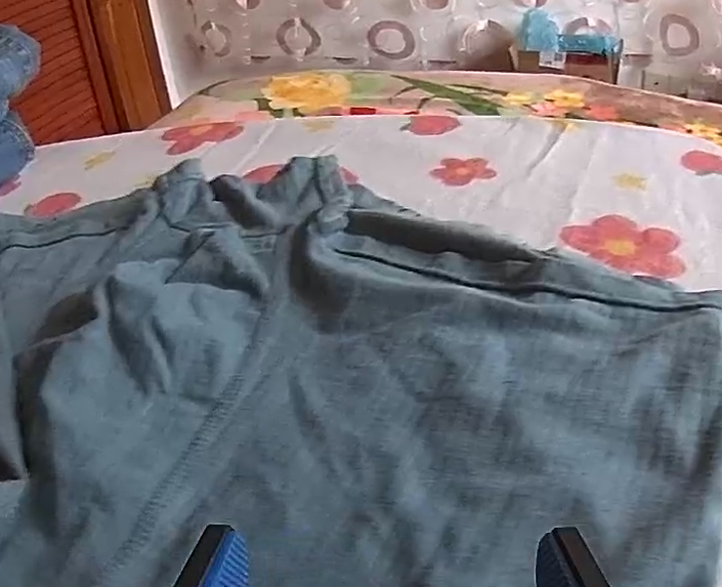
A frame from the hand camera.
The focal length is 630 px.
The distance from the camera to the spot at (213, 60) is 2.37 m.
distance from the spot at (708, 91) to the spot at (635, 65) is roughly 0.25 m
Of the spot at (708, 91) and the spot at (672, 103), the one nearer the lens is the spot at (672, 103).
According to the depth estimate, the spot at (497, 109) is 1.29 m from the camera.
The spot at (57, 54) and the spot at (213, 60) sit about 1.17 m from each other.
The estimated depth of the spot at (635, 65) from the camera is 1.90 m.
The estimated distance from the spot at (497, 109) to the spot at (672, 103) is 0.43 m.
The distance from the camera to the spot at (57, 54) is 1.26 m.
